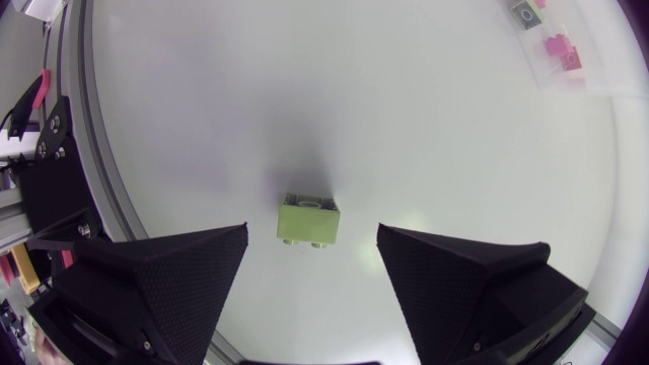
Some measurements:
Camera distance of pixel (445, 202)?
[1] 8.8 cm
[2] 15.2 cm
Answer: 2
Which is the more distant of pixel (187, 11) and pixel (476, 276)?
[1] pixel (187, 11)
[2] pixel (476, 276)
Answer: 1
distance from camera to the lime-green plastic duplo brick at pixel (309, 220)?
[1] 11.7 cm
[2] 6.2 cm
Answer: 1
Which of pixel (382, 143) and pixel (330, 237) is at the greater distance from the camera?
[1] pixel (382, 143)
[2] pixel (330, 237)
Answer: 1
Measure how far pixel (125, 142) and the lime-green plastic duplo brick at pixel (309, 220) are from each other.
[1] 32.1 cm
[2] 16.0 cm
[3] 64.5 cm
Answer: 2
